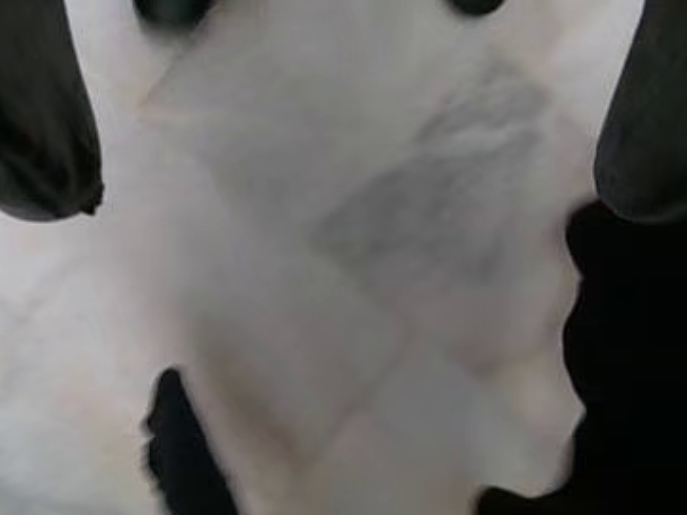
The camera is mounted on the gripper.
What is the distance between the camera and point <422, 163>?
a: 25.9 inches b: 55.4 inches c: 17.7 inches d: 37.9 inches
a

Between point <63, 479> and point <568, 262>, which is further from where the shot was taken?
a: point <568, 262> b: point <63, 479>
a

Give me the range from the camera to point <50, 309>.
a: 40.5 inches b: 23.3 inches c: 70.3 inches d: 13.4 inches
b

How far does point <313, 182> lie from the point of view of this shot?
a: 46.6 inches b: 86.9 inches c: 25.0 inches d: 13.4 inches
c

Compute the depth of point <218, 356> in camera coordinates.
a: 24.8 inches b: 40.3 inches c: 15.3 inches d: 9.4 inches
a

How far do you reckon point <63, 479> is from point <568, 262>?
a: 13.5 inches b: 19.1 inches
b

I'm wondering how far point <553, 167> is from point <422, 163>.
a: 2.4 inches b: 5.0 inches
b

What distance is point <553, 167> from the camera at?
a: 39.0 inches b: 27.3 inches c: 55.7 inches
b

